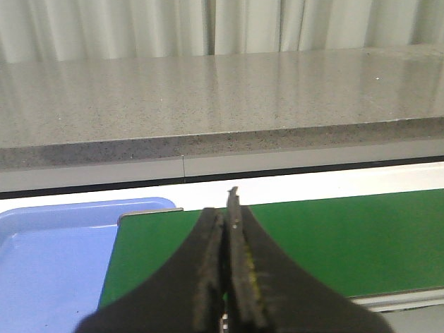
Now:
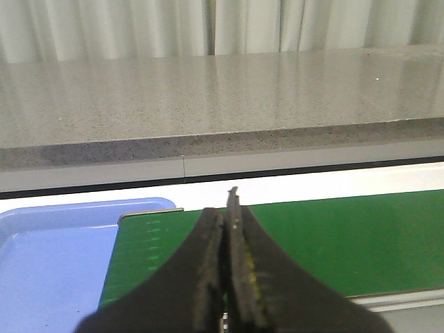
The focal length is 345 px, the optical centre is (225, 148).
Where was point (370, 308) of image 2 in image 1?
[370, 308]
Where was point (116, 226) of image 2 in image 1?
[115, 226]
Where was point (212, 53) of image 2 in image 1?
[212, 53]
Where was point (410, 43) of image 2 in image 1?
[410, 43]
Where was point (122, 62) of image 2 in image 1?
[122, 62]
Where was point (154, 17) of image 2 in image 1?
[154, 17]
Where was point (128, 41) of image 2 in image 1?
[128, 41]
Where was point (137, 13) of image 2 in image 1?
[137, 13]
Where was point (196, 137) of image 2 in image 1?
[196, 136]
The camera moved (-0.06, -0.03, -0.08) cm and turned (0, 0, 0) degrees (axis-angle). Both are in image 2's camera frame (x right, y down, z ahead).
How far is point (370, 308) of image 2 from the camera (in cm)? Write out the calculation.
In image 1: (370, 308)
Lens distortion: small
With the camera's turn undone = (370, 308) rotated by (0, 0, 0) degrees = (370, 308)
Shift in x = 370 - 370 = 0 px, too small to triangulate
Depth by eye ≈ 32.5 cm
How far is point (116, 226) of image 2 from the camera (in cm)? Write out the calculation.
In image 1: (115, 226)
Lens distortion: small
With the camera's turn undone = (115, 226) rotated by (0, 0, 0) degrees = (115, 226)
Shift in x = 115 - 116 = -1 px, too small to triangulate
Depth by eye ≈ 51.5 cm
